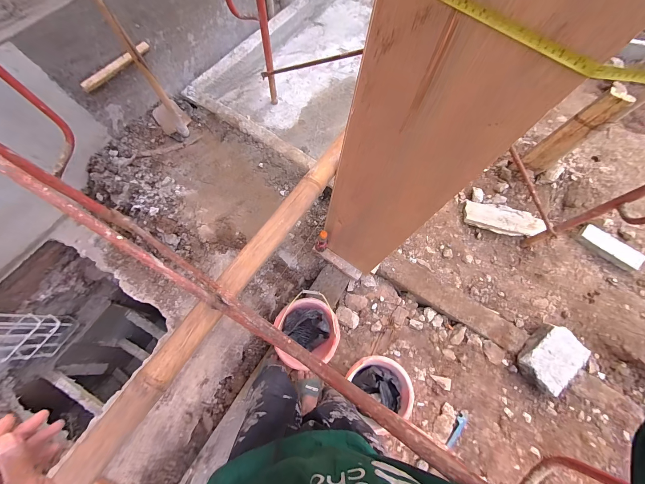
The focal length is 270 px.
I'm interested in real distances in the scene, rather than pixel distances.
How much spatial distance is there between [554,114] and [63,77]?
9.080 ft

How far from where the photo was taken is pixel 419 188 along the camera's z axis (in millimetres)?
697

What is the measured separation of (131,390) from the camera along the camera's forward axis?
23.07 inches

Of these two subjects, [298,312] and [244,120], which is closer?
[298,312]

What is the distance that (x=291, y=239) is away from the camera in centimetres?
150.7

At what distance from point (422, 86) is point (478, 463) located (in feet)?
5.121

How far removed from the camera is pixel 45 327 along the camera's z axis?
1673 millimetres

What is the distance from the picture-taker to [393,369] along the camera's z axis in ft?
3.958

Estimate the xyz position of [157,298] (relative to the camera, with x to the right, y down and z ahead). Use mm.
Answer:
(-891, 307, 1474)

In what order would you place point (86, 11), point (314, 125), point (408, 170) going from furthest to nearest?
point (314, 125)
point (86, 11)
point (408, 170)

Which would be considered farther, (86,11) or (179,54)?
(179,54)

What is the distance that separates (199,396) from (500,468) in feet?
4.621

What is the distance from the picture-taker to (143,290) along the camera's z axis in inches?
58.01

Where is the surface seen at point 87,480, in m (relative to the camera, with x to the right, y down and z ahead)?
(-0.470, 0.477, 0.545)

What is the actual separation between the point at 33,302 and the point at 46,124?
1.158m

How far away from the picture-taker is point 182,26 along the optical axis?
1.472 metres

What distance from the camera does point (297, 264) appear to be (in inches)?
59.88

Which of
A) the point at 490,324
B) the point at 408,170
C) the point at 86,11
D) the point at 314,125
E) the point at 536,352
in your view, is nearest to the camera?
the point at 408,170

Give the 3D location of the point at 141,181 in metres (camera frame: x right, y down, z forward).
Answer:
(-0.967, -0.322, 1.458)

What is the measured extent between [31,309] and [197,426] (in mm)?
1354

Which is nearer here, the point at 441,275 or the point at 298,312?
the point at 298,312

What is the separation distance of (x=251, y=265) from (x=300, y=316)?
23.74 inches

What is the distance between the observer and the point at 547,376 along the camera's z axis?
1292 mm
